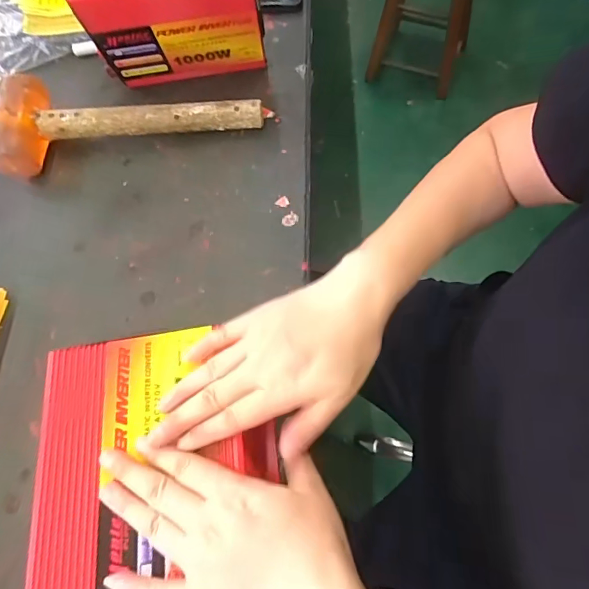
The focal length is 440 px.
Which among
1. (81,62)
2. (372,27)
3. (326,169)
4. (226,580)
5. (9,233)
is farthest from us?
(372,27)

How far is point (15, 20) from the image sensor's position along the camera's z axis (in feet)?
1.762

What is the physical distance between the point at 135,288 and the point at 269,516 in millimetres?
252

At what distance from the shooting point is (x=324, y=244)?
1.256 m

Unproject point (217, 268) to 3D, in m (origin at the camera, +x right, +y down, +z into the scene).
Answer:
(-0.073, -0.028, 0.439)

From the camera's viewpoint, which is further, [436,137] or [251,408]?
[436,137]

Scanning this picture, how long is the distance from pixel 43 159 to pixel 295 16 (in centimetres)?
35.0

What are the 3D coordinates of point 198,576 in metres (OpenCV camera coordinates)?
(-0.054, 0.161, 0.279)

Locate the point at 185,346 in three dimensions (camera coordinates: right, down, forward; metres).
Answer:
(-0.081, 0.037, 0.350)

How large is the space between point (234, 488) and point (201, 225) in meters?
0.258

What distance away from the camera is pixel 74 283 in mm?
448

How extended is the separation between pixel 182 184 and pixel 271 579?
36.5 centimetres

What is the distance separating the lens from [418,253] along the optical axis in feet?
1.101

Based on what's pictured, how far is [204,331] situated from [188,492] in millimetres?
109

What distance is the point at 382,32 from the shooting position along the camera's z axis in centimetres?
127.0

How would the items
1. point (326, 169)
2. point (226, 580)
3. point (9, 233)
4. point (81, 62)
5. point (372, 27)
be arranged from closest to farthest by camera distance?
point (226, 580), point (9, 233), point (81, 62), point (326, 169), point (372, 27)

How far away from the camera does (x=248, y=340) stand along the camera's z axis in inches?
12.60

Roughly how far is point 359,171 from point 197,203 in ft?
3.012

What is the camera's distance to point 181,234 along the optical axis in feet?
1.489

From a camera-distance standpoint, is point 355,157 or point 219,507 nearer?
point 219,507

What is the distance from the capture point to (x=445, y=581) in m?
0.448

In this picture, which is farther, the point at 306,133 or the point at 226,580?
the point at 306,133

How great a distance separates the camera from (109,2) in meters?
0.397
